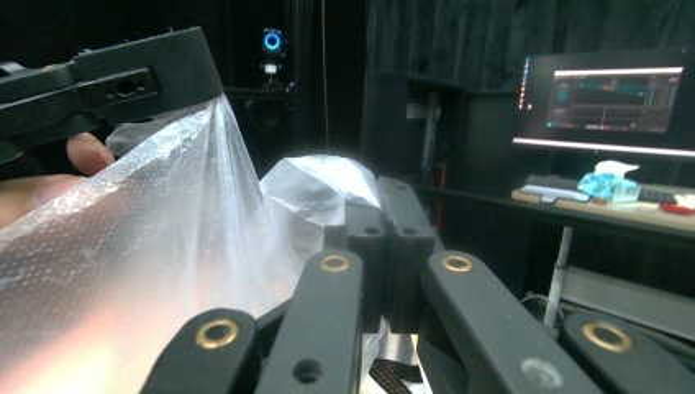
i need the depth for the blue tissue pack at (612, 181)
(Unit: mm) Estimated at 1076 millimetres.
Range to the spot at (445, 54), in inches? Roughly 81.0 inches.
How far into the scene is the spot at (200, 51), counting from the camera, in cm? Approximately 11.9 centimetres.
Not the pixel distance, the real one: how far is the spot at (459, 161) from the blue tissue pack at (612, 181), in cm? Best guess: 92.0 centimetres.
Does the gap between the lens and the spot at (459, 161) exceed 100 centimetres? Yes.
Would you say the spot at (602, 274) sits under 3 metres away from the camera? Yes.
